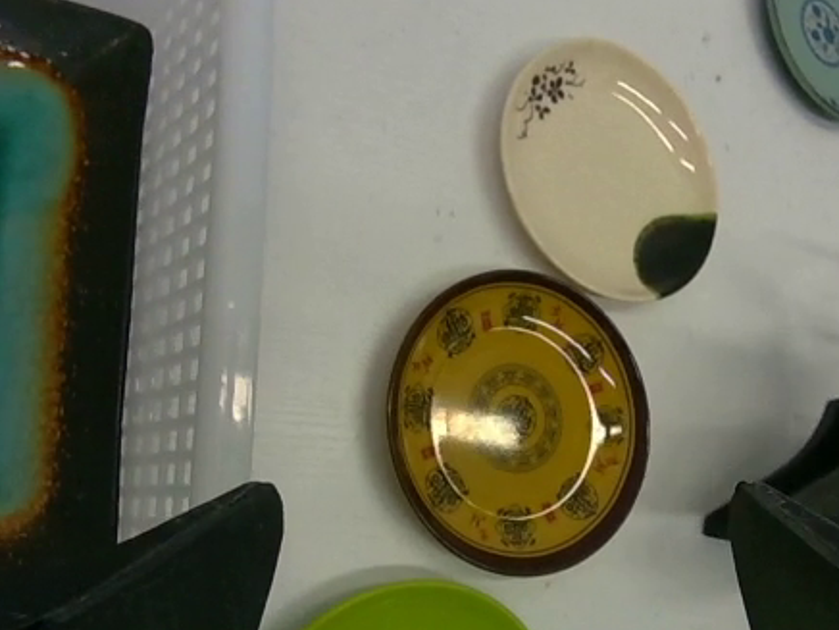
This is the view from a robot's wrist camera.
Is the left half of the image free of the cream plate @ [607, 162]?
yes
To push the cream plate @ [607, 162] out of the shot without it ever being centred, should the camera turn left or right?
left
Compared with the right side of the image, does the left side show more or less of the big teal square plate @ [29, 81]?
more
